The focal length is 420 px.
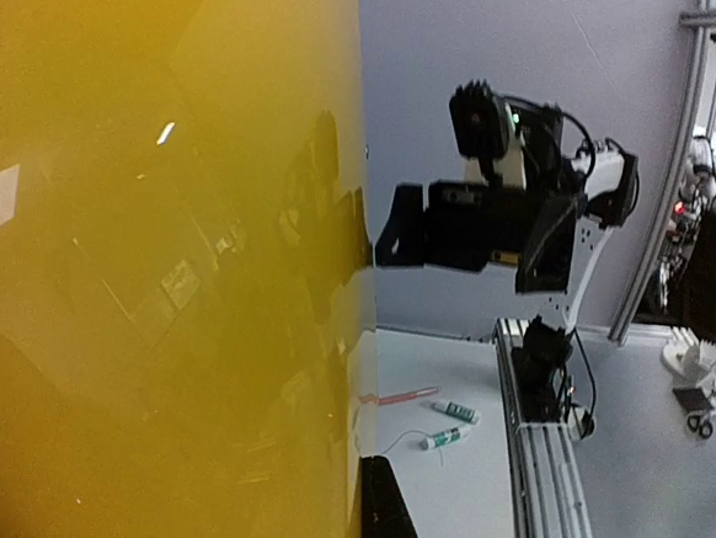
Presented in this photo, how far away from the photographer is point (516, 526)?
497 millimetres

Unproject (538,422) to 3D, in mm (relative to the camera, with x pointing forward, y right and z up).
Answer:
(659, 317, -272)

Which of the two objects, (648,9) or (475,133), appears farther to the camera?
(648,9)

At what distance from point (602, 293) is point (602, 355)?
139 mm

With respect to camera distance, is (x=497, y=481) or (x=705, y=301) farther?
(x=705, y=301)

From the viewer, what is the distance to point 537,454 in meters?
0.599

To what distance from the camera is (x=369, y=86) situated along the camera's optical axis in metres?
0.720

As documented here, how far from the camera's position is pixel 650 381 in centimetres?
74.3

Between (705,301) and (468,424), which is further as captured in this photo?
(705,301)

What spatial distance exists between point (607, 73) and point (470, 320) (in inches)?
23.45

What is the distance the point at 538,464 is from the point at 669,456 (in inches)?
11.14

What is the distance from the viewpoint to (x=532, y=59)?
0.643 m

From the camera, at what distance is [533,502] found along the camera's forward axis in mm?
518

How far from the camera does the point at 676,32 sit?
544mm

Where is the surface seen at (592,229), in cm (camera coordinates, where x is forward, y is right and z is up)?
(59.1, 37.1, 6.1)

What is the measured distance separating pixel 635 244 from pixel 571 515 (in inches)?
22.52

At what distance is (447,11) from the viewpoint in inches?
24.84
